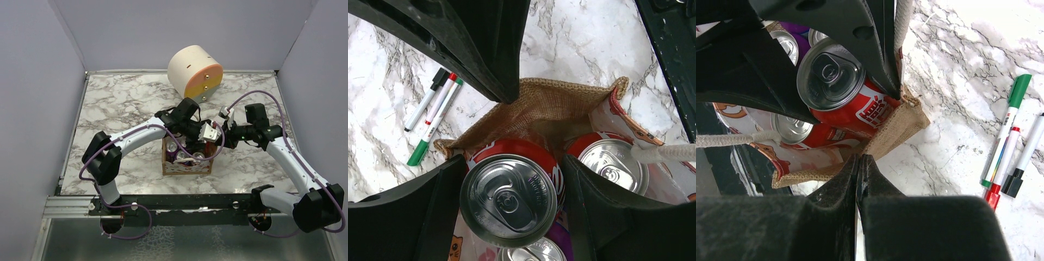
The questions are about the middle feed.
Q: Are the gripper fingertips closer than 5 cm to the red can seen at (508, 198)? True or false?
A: True.
